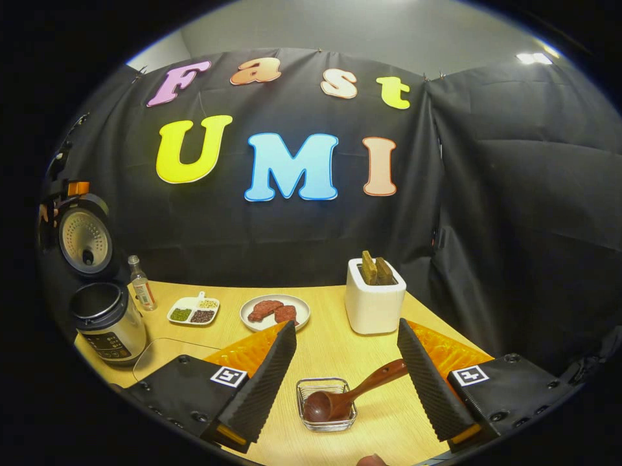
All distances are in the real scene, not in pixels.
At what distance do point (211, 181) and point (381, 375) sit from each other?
2.926 feet

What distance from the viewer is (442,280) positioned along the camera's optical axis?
0.91 m

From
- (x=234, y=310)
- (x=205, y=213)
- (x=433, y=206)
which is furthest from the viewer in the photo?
(x=433, y=206)

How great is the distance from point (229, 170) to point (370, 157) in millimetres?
636

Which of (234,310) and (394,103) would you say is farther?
(394,103)

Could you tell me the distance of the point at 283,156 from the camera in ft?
2.64

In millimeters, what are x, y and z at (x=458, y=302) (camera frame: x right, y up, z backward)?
(729, -407, -789)

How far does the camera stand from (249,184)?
0.82 meters

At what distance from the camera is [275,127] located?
2.577ft

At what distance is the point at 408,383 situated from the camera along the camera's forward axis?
262mm

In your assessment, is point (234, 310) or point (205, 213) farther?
point (205, 213)

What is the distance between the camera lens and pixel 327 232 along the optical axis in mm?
908

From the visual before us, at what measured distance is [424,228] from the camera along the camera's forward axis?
3.211 feet

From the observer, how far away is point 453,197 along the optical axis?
0.86m

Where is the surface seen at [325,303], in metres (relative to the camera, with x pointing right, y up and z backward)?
(0.042, -0.268, -0.652)

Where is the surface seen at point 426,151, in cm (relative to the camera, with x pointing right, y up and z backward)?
(61.3, 52.7, -92.6)

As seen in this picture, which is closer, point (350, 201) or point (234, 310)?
point (234, 310)

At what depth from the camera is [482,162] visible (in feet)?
2.08

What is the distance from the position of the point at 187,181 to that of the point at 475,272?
140.4cm

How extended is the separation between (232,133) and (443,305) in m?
1.44

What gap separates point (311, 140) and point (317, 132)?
0.212 ft

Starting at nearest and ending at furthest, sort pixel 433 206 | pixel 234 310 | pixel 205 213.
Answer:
pixel 234 310 < pixel 205 213 < pixel 433 206

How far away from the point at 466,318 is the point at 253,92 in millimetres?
1640
